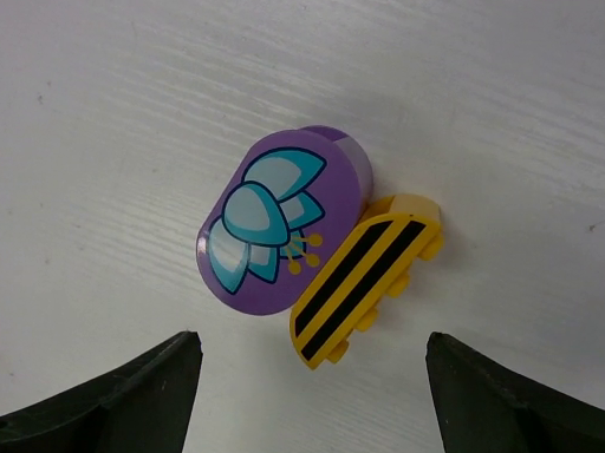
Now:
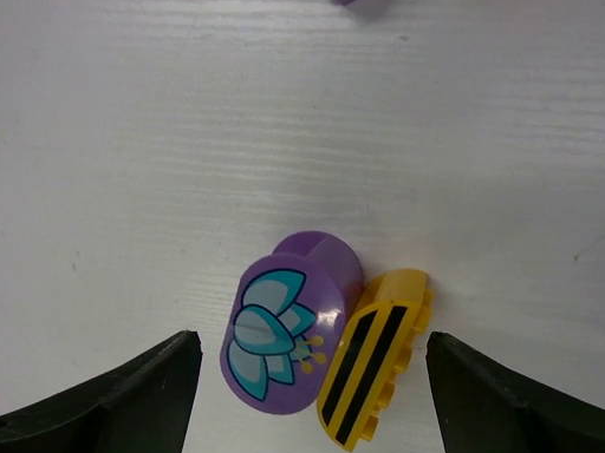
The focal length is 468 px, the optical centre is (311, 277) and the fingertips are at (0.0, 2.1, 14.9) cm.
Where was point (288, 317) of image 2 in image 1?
[291, 206]
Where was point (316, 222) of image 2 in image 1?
[339, 120]
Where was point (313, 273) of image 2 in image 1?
[335, 162]
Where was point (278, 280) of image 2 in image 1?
[292, 160]
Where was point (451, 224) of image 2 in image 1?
[480, 160]
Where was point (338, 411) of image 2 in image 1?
[313, 324]
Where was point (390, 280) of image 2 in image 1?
[403, 201]
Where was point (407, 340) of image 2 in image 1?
[407, 268]
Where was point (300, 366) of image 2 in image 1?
[288, 264]
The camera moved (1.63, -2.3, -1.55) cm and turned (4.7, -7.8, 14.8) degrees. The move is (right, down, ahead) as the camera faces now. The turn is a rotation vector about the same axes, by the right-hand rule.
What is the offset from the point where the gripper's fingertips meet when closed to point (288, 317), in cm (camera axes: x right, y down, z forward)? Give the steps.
In image 1: (291, 206)
Lens distortion: small
With the camera's turn undone = (291, 206) rotated by (-4.7, 7.8, -14.8) degrees = (342, 244)
Disparity in y = 244 - 317 = -73 px
Pixels from centre = 244 - 277 = -33 px
Depth = (focal length * move down - pixels from centre * move ahead) / disparity = (468 * (-2.3) - (-33) * (-1.55)) / (-73) = (-1076.4 - 51.15) / (-73) = -1127.55 / (-73) = 15.4 cm
Right of the camera = (x - centre x) * depth / focal length = (288 - 311) * 15.4 / 468 = -0.8 cm
Down from the camera = (y - centre y) * depth / focal length = (317 - 277) * 15.4 / 468 = 1.3 cm
From the fingertips = (right, down, depth) - fingertips = (-0.8, 1.3, 15.4) - (0.0, 2.1, 14.9) = (-0.8, -0.8, 0.5) cm
Is that point where the fingertips would close? maybe
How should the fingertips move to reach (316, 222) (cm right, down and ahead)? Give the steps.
In image 1: (339, 120)
Lens distortion: small
With the camera's turn undone = (339, 120) rotated by (-4.7, 7.8, -14.8) degrees = (366, 150)
Disparity in y = 150 - 222 = -72 px
Pixels from centre = 150 - 277 = -127 px
Depth = (focal length * move down - pixels from centre * move ahead) / disparity = (468 * (-2.3) - (-127) * (-1.55)) / (-72) = (-1076.4 - 196.85) / (-72) = -1273.25 / (-72) = 17.7 cm
Right of the camera = (x - centre x) * depth / focal length = (316 - 311) * 17.7 / 468 = 0.2 cm
Down from the camera = (y - centre y) * depth / focal length = (222 - 277) * 17.7 / 468 = -2.1 cm
From the fingertips = (right, down, depth) - fingertips = (0.2, -2.1, 17.7) - (0.0, 2.1, 14.9) = (0.2, -4.2, 2.8) cm
Is that point where the fingertips would close? no
